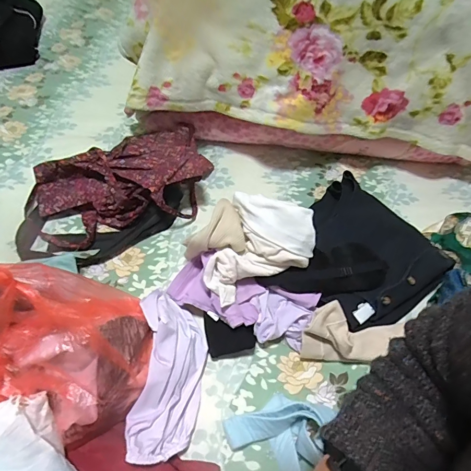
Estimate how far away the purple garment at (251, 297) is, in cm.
57.2
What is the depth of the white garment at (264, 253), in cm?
54.1
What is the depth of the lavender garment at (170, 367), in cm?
50.7
